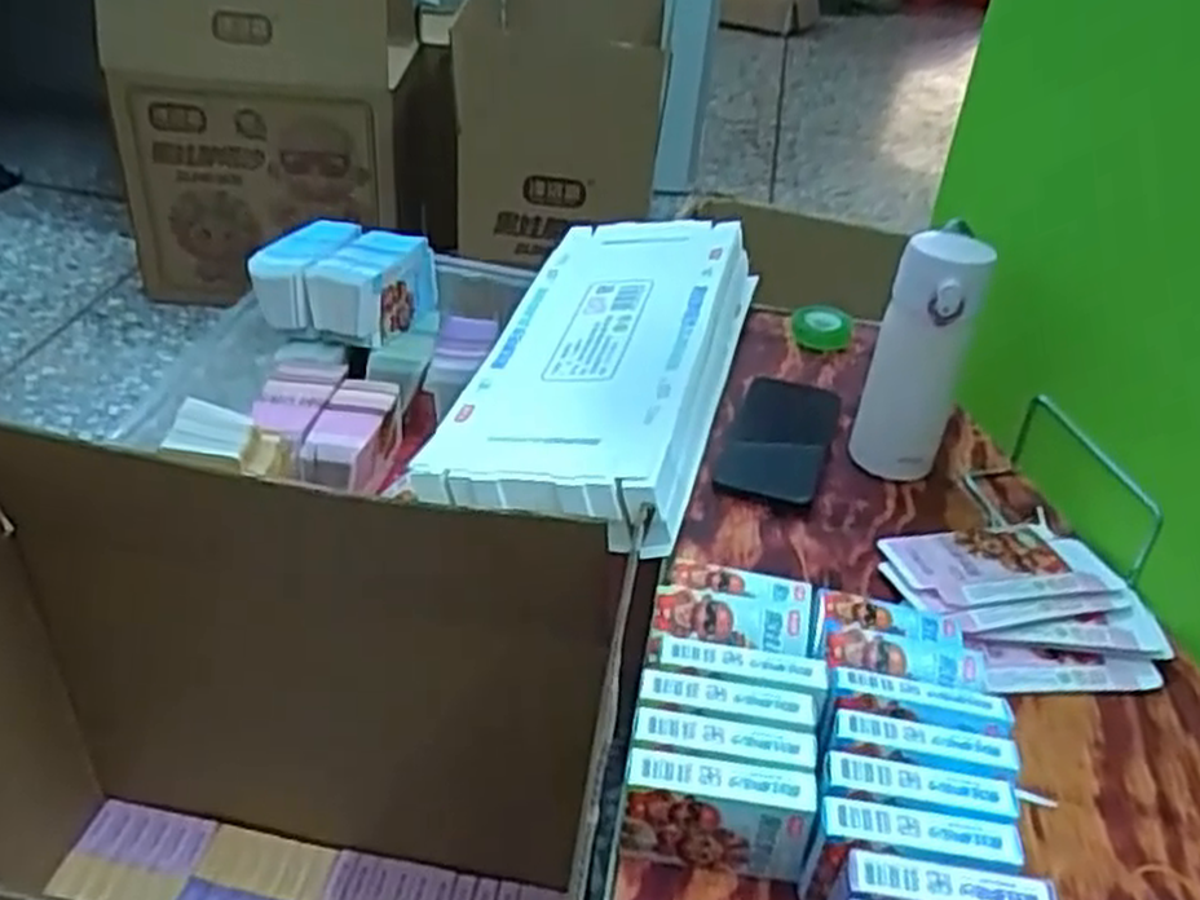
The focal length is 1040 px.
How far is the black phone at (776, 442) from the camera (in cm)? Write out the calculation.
Opposite edges: (794, 382), (760, 499)
True size parallel to the image plane ~ 9.8 cm
Size in pixels = sqrt((794 - 760)**2 + (499 - 382)**2) = 122 px
Depth = focal length * true size / size in pixels = 1040 * 9.8 / 122 = 83.5 cm
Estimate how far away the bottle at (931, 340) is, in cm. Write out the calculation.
Opposite edges: (957, 231), (884, 478)
True size parallel to the image plane ~ 19.6 cm
Size in pixels = sqrt((957 - 884)**2 + (478 - 231)**2) = 258 px
Depth = focal length * true size / size in pixels = 1040 * 19.6 / 258 = 79.0 cm
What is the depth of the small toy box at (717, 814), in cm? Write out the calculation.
Opposite edges: (623, 799), (812, 826)
True size parallel to the image plane ~ 9.7 cm
Size in pixels = sqrt((812 - 623)**2 + (826 - 799)**2) = 191 px
Depth = focal length * true size / size in pixels = 1040 * 9.7 / 191 = 52.8 cm
